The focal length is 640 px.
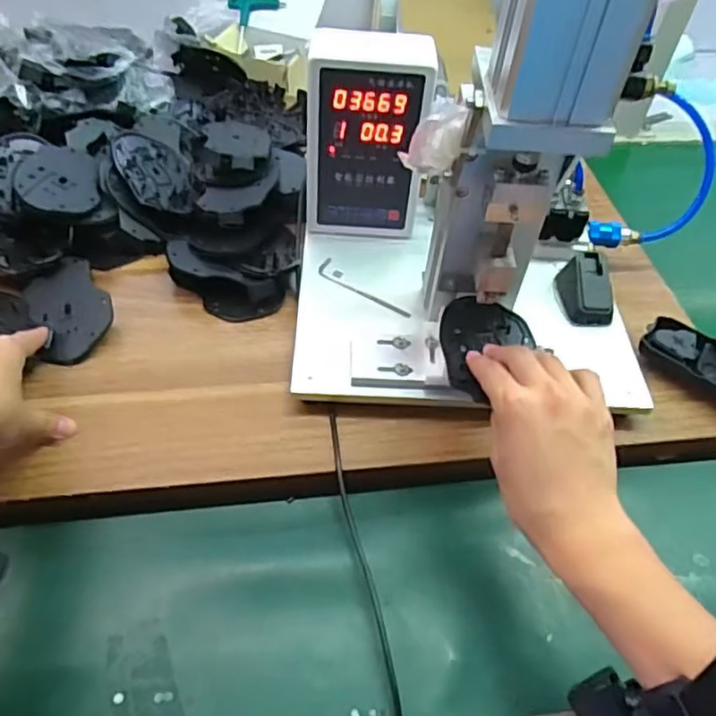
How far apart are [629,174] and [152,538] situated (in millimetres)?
817

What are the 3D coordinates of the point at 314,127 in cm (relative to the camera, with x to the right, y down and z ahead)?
(-3.9, -20.5, 56.8)

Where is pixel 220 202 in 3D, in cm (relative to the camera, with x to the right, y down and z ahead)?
(-13.7, -15.5, 63.7)

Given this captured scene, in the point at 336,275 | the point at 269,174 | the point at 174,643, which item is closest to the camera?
the point at 174,643

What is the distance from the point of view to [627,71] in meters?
0.350

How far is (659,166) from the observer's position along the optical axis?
0.922 meters

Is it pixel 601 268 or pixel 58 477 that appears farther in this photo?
pixel 601 268

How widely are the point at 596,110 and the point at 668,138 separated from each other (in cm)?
66.8

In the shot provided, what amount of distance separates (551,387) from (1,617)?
1.488 ft

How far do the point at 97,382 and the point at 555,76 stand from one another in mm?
409

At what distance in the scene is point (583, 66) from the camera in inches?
13.14

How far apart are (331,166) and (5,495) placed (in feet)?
1.276

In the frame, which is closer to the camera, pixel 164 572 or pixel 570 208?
pixel 164 572

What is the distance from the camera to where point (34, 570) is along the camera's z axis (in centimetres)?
52.1

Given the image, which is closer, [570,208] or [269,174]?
[570,208]

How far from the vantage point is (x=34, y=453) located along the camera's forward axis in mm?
498

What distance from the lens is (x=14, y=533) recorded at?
53.2cm

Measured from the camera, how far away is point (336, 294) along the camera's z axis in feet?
1.945

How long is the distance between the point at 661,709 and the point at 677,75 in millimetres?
987

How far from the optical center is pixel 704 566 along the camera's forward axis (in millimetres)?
496

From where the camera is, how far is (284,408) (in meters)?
0.528

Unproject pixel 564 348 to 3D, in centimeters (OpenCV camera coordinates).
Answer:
(18.2, -0.8, 56.4)

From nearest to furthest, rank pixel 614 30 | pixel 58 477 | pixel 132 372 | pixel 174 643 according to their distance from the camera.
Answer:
1. pixel 614 30
2. pixel 174 643
3. pixel 58 477
4. pixel 132 372
